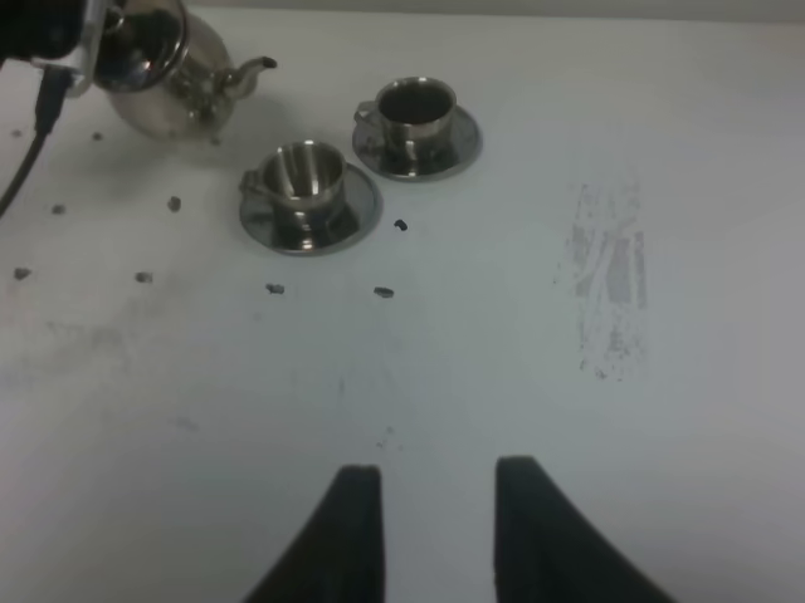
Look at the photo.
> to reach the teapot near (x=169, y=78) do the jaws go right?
no
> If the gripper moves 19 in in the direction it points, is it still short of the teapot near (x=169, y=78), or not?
no
